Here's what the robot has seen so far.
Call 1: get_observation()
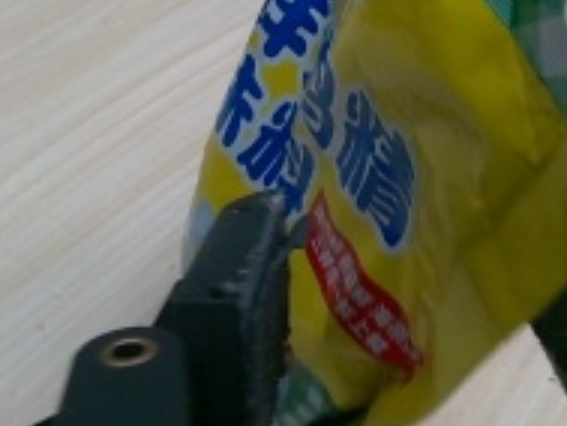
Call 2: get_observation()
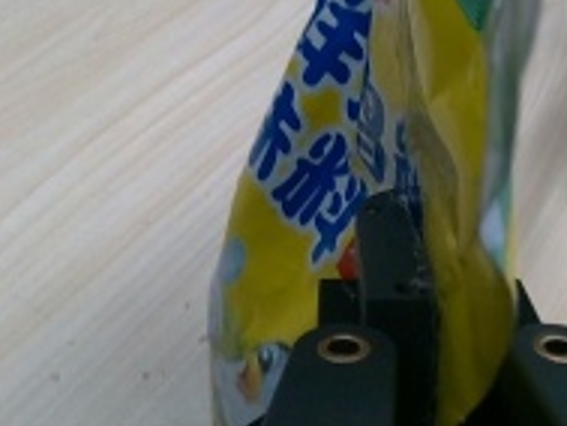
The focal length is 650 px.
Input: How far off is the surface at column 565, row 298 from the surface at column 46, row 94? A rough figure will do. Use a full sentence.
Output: The distance separating the surface at column 46, row 94 and the surface at column 565, row 298 is roughly 25 cm.
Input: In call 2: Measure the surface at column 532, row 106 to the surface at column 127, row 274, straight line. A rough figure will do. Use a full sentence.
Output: The vector from the surface at column 532, row 106 to the surface at column 127, row 274 has a length of 21 cm.
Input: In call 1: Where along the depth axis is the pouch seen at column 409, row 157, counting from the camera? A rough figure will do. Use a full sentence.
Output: The range from the camera to the pouch seen at column 409, row 157 is 8 cm.
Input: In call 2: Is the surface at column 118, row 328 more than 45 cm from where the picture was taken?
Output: No
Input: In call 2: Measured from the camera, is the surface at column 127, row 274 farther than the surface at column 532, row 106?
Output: No
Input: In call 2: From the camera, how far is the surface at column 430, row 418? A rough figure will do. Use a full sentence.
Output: From where the picture was taken, the surface at column 430, row 418 is about 8 cm away.
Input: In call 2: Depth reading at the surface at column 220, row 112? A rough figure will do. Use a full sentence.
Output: The surface at column 220, row 112 is at a depth of 31 cm.
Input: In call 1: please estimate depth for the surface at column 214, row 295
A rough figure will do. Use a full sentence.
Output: The surface at column 214, row 295 is at a depth of 8 cm.
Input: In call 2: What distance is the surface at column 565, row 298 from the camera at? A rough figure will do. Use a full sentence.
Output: The camera sees the surface at column 565, row 298 at a depth of 25 cm.
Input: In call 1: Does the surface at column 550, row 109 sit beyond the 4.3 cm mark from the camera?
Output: Yes
